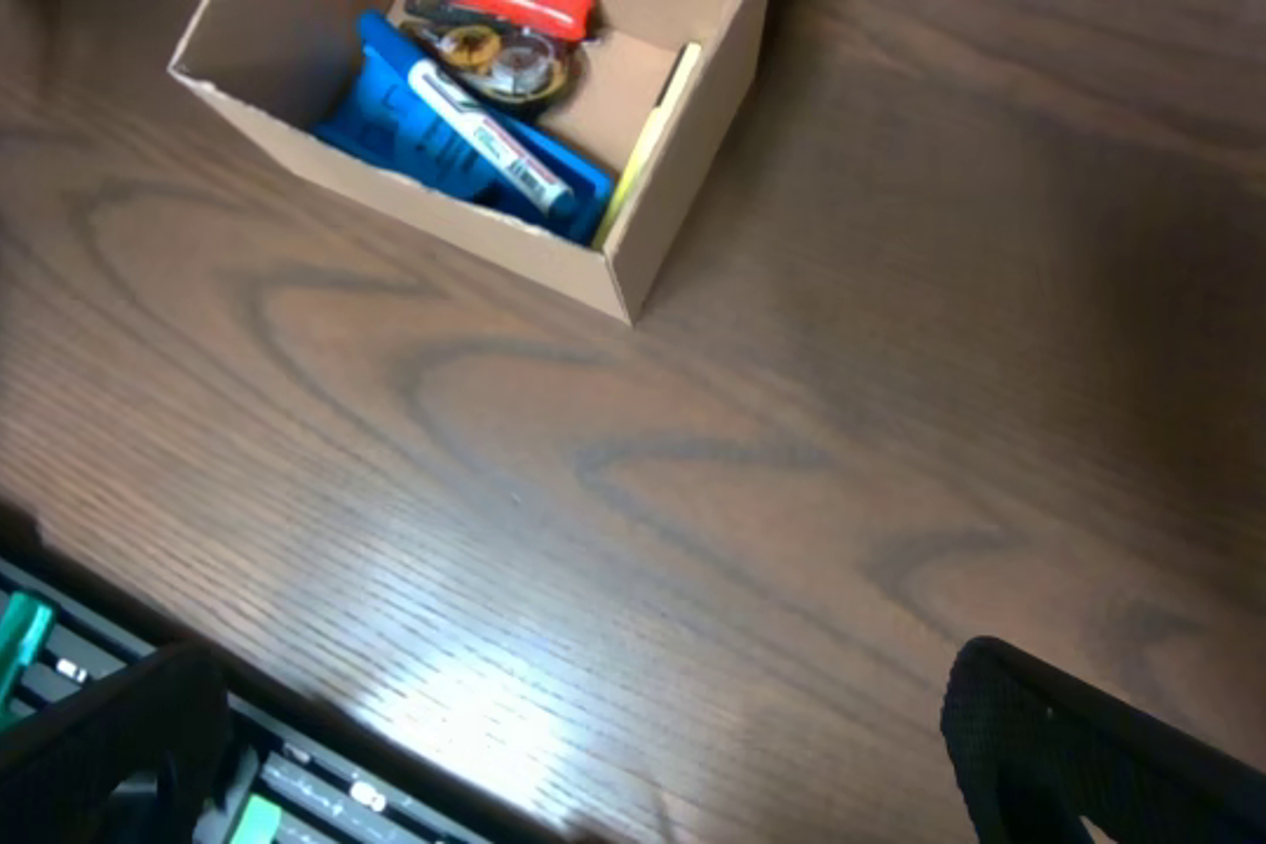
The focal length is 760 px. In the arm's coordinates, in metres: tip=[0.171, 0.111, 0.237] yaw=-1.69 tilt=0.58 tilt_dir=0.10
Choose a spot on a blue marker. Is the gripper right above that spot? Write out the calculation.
Blue marker: at (441, 94)
Where the gripper would land: (660, 572)
Error right in the image ≈ -0.091 m
Error up in the image ≈ 0.207 m
Image right, in the arm's axes = (cos(yaw), sin(yaw)) = (cos(-1.69), sin(-1.69)) = (-0.119, -0.993)
Image up, in the arm's axes = (-sin(yaw), cos(yaw)) = (0.993, -0.119)
Move = error right × image right + error up × image up = -0.091 × (-0.119, -0.993) + 0.207 × (0.993, -0.119) = (0.216, 0.066) m
Target = tip + move = (0.171, 0.111) + (0.216, 0.066) = (0.387, 0.177) m
Distance to move = √(0.216² + 0.066²) = 0.226 m
Lined up (within 0.02 m)? 0.226 ≥ 0.02, so no
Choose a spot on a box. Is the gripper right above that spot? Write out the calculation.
Box: at (266, 59)
Where the gripper would land: (660, 572)
Error right in the image ≈ -0.169 m
Error up in the image ≈ 0.222 m
Image right, in the arm's axes = (cos(yaw), sin(yaw)) = (cos(-1.69), sin(-1.69)) = (-0.119, -0.993)
Image up, in the arm's axes = (-sin(yaw), cos(yaw)) = (0.993, -0.119)
Move = error right × image right + error up × image up = -0.169 × (-0.119, -0.993) + 0.222 × (0.993, -0.119) = (0.241, 0.141) m
Target = tip + move = (0.171, 0.111) + (0.241, 0.141) = (0.412, 0.252) m
Distance to move = √(0.241² + 0.141²) = 0.279 m
Lined up (within 0.02 m)? 0.279 ≥ 0.02, so no
